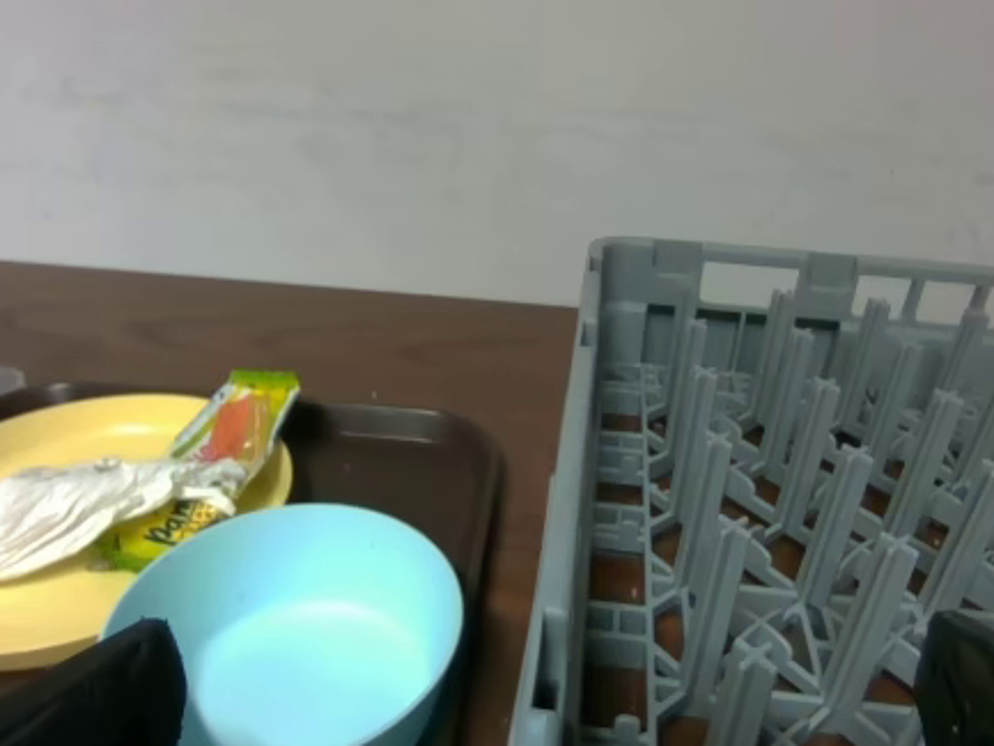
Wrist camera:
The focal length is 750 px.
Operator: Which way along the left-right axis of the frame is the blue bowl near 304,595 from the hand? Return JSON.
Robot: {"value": "left"}
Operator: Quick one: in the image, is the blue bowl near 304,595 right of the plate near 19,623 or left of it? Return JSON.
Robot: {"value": "right"}
